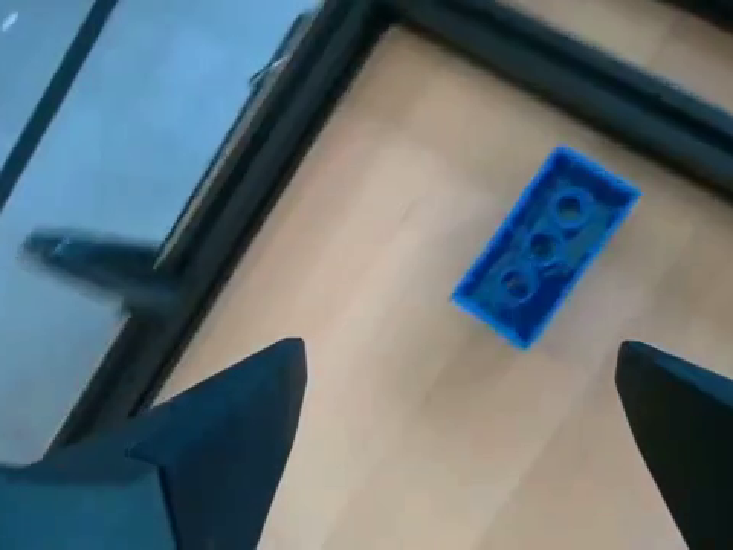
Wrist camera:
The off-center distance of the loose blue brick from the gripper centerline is 3.4 centimetres to the right.
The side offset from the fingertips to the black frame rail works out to 4.9 centimetres to the right.
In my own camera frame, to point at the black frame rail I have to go up.
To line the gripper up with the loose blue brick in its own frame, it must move 0.4 centimetres up.
